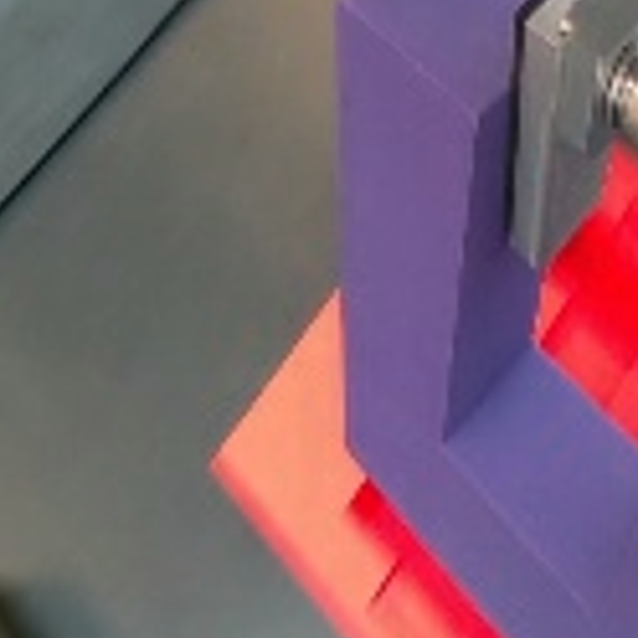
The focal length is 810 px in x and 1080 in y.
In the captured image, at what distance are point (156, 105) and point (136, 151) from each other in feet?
0.090

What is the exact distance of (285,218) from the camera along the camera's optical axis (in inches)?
19.66

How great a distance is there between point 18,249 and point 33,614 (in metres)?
0.171

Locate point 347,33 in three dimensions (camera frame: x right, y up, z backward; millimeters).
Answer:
(5, 34, -129)

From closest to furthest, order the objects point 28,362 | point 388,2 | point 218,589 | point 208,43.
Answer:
point 388,2 → point 218,589 → point 28,362 → point 208,43

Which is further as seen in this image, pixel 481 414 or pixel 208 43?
pixel 208 43

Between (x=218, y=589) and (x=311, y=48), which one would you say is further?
(x=311, y=48)

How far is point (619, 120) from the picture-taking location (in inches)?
4.30

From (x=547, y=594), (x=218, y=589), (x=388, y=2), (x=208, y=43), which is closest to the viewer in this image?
(x=388, y=2)

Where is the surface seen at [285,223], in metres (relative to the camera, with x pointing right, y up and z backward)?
(-0.019, 0.044, -0.499)

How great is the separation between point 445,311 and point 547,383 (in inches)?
1.58

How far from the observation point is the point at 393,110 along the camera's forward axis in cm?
12.8

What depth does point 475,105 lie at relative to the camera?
114 millimetres

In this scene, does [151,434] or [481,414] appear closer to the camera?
[481,414]

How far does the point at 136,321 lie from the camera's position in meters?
0.499

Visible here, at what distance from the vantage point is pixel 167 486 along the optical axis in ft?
1.528

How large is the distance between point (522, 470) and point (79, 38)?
45.4 centimetres

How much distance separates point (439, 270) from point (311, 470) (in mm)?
268

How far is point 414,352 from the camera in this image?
15.4 centimetres

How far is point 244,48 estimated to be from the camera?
54.1cm

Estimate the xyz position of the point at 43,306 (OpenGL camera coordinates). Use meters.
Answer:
(-0.165, 0.006, -0.514)

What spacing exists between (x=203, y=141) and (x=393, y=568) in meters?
0.253

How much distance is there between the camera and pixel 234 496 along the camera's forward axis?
0.456 m
